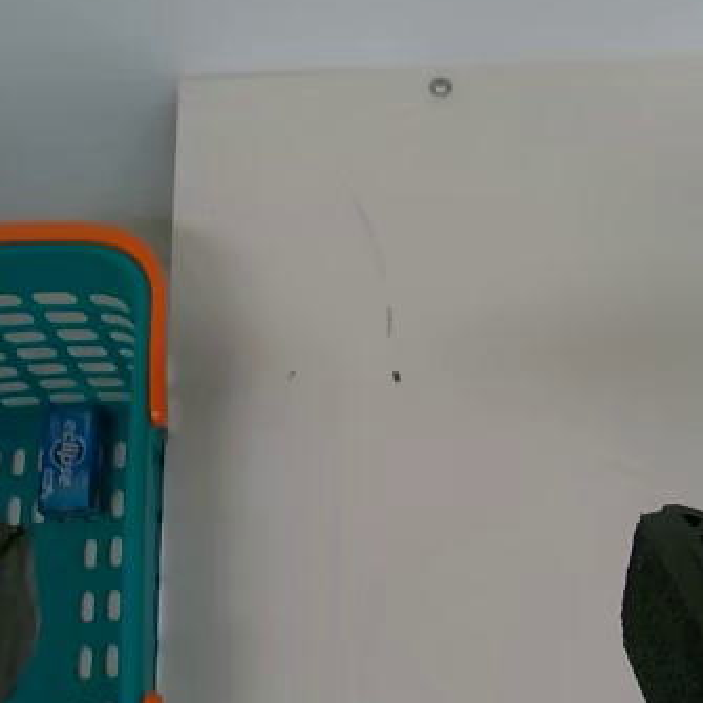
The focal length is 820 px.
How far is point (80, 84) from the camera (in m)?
0.527
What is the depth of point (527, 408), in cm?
44.9
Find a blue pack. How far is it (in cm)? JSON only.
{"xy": [72, 441], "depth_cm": 56.9}
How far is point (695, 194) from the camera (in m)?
0.495
